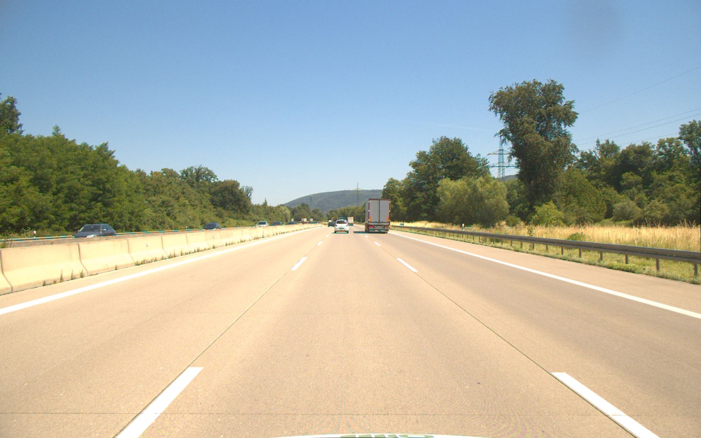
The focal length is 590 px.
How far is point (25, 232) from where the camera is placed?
55.6 meters

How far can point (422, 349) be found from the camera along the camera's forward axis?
6972 millimetres

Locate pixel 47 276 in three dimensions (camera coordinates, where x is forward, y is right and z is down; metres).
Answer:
(13.34, -6.99, 1.30)

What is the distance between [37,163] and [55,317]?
187 feet

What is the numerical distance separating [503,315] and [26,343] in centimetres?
678

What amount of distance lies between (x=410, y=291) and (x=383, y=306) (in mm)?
2221

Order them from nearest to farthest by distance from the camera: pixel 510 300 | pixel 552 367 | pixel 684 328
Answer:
pixel 552 367
pixel 684 328
pixel 510 300

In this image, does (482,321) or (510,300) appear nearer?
(482,321)

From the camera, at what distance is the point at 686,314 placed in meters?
9.80

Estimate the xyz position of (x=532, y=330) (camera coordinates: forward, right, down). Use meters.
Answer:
(8.29, 2.47, 1.54)

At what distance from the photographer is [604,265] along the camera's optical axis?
20.3m

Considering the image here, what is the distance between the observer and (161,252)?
2188 cm

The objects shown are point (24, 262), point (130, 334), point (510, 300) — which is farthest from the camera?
point (24, 262)

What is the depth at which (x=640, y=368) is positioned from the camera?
6.14m

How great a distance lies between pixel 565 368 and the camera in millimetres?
6137

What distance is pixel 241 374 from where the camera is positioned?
19.1 ft

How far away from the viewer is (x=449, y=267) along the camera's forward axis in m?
19.1

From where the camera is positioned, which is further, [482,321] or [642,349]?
[482,321]

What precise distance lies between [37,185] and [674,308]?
199 feet

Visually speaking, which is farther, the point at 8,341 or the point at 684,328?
the point at 684,328

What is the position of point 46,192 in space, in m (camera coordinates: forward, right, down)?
(59.00, -30.97, -2.18)

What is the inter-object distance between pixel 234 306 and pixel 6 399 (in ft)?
17.8

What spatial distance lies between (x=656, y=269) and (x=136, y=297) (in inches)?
572
